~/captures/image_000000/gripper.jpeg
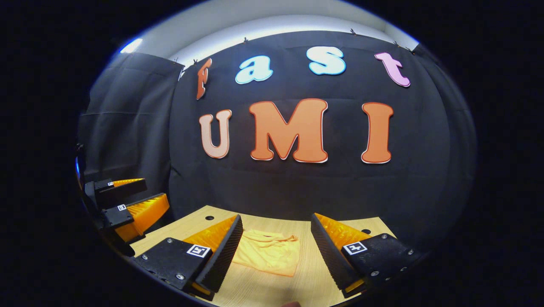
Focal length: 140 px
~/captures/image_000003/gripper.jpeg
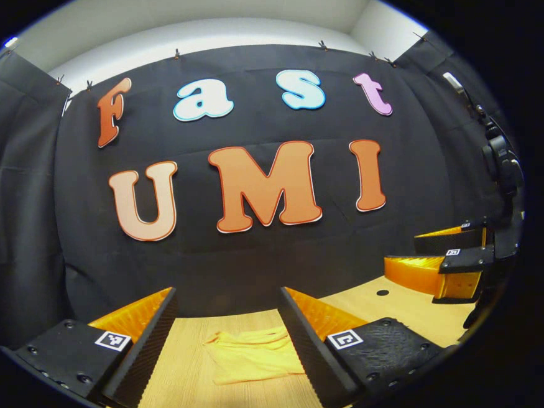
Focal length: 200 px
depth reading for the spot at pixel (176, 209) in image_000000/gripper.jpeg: 72.3 cm
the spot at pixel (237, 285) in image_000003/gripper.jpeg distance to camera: 67.4 cm
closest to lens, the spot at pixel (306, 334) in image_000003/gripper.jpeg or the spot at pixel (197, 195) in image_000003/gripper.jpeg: The spot at pixel (306, 334) in image_000003/gripper.jpeg
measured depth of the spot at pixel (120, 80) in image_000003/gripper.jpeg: 58.2 cm
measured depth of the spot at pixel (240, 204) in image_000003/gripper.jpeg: 66.1 cm
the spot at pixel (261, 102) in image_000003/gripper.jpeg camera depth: 67.7 cm
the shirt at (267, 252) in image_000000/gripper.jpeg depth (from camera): 39.1 cm
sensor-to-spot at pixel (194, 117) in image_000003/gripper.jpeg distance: 64.4 cm
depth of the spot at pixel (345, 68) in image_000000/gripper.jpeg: 43.7 cm
